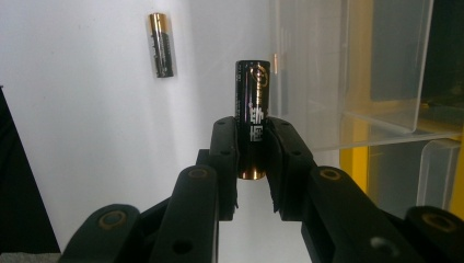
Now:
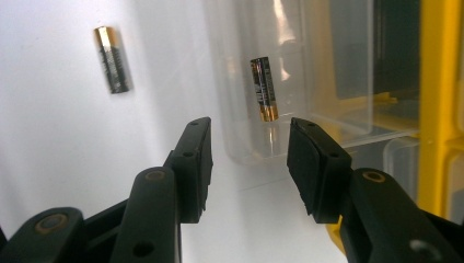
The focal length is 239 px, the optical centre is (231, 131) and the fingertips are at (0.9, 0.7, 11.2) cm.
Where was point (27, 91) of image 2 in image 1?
[80, 69]
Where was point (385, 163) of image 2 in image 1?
[422, 162]
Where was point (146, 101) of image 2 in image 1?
[187, 87]
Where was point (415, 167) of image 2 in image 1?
[452, 168]
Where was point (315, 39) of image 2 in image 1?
[356, 41]
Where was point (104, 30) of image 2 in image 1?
[157, 16]
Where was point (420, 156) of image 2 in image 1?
[459, 157]
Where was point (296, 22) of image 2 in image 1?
[337, 23]
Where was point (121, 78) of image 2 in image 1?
[169, 63]
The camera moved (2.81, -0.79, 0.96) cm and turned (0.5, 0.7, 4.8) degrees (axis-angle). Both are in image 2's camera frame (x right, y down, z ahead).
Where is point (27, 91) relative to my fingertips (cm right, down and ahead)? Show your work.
Same point in image 1: (80, 69)
Lens distortion: small
Corrected for the turn = (80, 69) rotated by (-0.5, -0.7, -4.8) degrees = (72, 84)
Shift in x = 72 − 27 = 45 px
Pixels from centre = 72 − 231 = -159 px
Depth = (focal length × move right − pixels from centre × move ahead) ÷ shift = (239 × 2.81 − (-159) × 0.96) ÷ 45 = (671.59 − (-152.64)) ÷ 45 = 824.23 ÷ 45 = 18.3 cm
Right of the camera ≈ -15.8 cm
Down from the camera ≈ -3.1 cm
Offset = (right, down, depth) − fingertips = (-15.8, -3.1, 18.3) − (0.9, 0.7, 11.2) = (-16.7, -3.8, 7.1) cm
Between the fingers? no
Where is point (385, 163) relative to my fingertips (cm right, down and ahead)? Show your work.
Same point in image 1: (422, 162)
Lens distortion: small
Corrected for the turn = (422, 162) rotated by (-0.5, -0.7, -4.8) degrees = (419, 148)
Shift in x = 419 − 385 = 34 px
Pixels from centre = 419 − 231 = 188 px
Depth = (focal length × move right − pixels from centre × move ahead) ÷ shift = (239 × 2.81 − 188 × 0.96) ÷ 34 = (671.59 − 180.48) ÷ 34 = 491.11 ÷ 34 = 14.4 cm
Right of the camera ≈ 9.4 cm
Down from the camera ≈ 2.0 cm
Offset = (right, down, depth) − fingertips = (9.4, 2.0, 14.4) − (0.9, 0.7, 11.2) = (8.5, 1.3, 3.2) cm
Between the fingers? no
